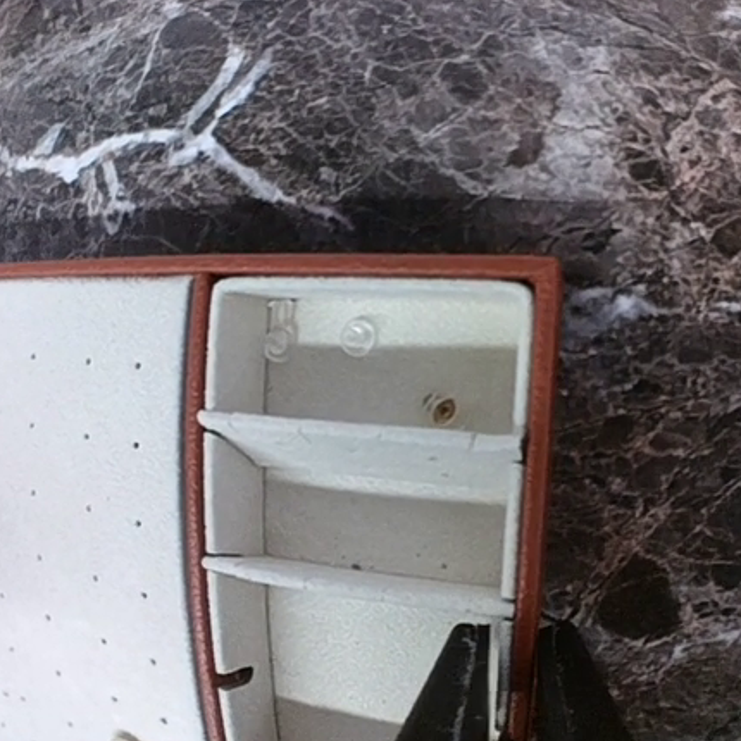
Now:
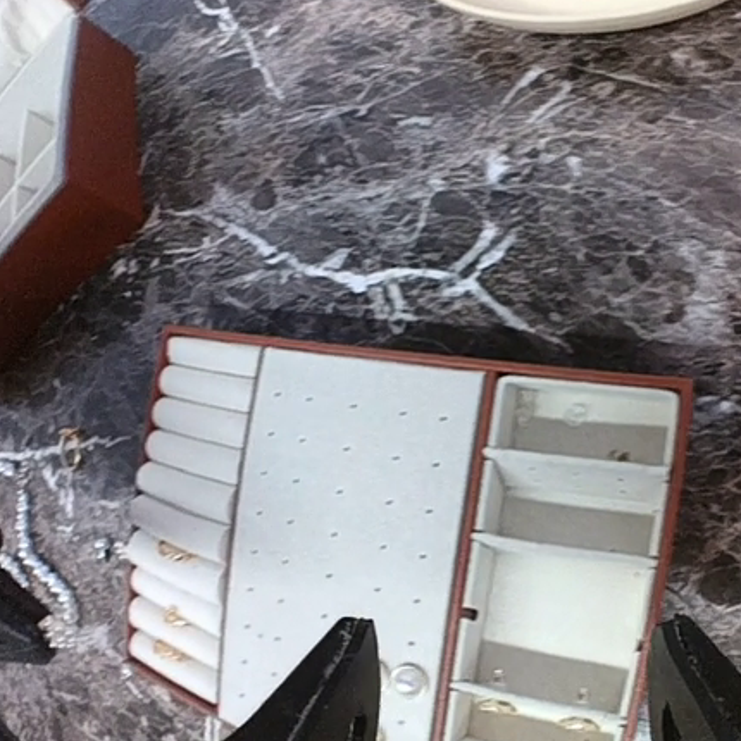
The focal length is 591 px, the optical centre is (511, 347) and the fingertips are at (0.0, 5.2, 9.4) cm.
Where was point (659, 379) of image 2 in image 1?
[493, 263]
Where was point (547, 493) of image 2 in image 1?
[325, 477]
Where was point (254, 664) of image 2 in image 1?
[12, 728]
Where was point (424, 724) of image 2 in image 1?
out of view
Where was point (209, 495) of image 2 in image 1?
out of view
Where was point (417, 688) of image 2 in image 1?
out of view
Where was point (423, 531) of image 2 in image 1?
[136, 555]
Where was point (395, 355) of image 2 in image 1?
[82, 268]
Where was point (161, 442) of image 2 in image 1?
out of view
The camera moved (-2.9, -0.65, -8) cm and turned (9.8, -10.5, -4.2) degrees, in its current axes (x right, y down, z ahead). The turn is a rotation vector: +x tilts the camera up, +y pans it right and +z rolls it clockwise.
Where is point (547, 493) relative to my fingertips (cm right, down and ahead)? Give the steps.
In image 1: (325, 477)
Lens distortion: small
Corrected for the turn = (325, 477) rotated by (-9.8, 10.5, 4.2) degrees = (420, 570)
Disparity in x = 420 - 547 = -127 px
Pixels from centre = 420 - 511 = -91 px
Depth = (focal length * move right - pixels from centre * move ahead) / disparity = (591 * (-2.9) - (-91) * (-8)) / (-127) = (-1713.9 - 728) / (-127) = -2441.9 / (-127) = 19.2 cm
Right of the camera = (x - centre x) * depth / focal length = (547 - 511) * 19.2 / 591 = 1.2 cm
Down from the camera = (y - centre y) * depth / focal length = (493 - 347) * 19.2 / 591 = 4.7 cm
From the fingertips = (right, down, depth) - fingertips = (1.2, 4.7, 19.2) - (0.0, 5.2, 9.4) = (1.2, -0.5, 9.8) cm
Between the fingers? no
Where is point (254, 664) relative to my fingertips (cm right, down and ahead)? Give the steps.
In image 1: (12, 728)
Lens distortion: too large to triangulate
Depth by eye: about 18.0 cm
Right of the camera: about -9.4 cm
Down from the camera: about 11.5 cm
From the fingertips = (right, down, depth) - fingertips = (-9.4, 11.5, 18.0) - (0.0, 5.2, 9.4) = (-9.4, 6.3, 8.6) cm
Between the fingers? no
